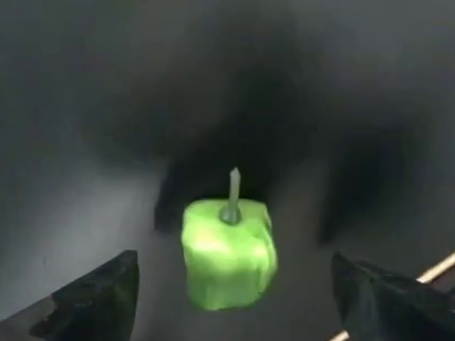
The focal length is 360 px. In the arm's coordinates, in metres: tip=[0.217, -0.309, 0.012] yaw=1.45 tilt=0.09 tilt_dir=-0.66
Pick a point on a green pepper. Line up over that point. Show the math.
Green pepper: pixel (229, 254)
Going straight down, the gripper lands at: (237, 265)
Error right in the image ≈ -0.003 m
Error up in the image ≈ 0.009 m
Image right, in the arm's axes = (cos(yaw), sin(yaw)) = (cos(1.45), sin(1.45)) = (0.121, 0.993)
Image up, in the arm's axes = (-sin(yaw), cos(yaw)) = (-0.993, 0.121)
Move = error right × image right + error up × image up = -0.003 × (0.121, 0.993) + 0.009 × (-0.993, 0.121) = (-0.009, -0.002) m
New position = tip + move = (0.217, -0.309) + (-0.009, -0.002) = (0.208, -0.311) m
Distance to move = √((-0.009)² + (-0.002)²) = 0.009 m
Lined up before moving (within 0.02 m)? 0.009 < 0.02, so yes
